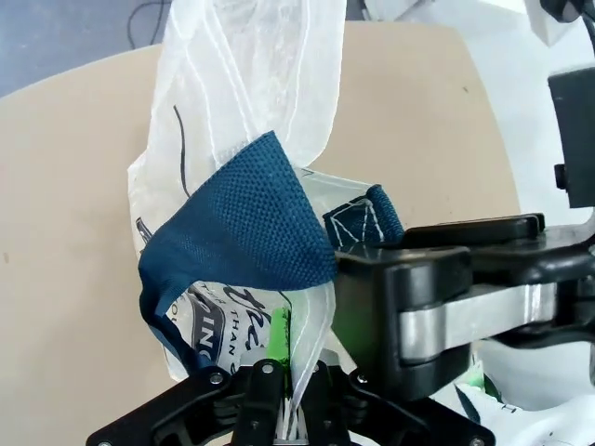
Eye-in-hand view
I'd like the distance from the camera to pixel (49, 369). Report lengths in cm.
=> 29 cm
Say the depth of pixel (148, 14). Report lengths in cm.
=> 118 cm
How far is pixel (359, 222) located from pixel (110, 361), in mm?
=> 339 mm
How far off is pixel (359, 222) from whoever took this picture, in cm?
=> 11 cm
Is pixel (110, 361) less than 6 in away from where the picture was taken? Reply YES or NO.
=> NO
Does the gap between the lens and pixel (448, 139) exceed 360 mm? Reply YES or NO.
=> YES
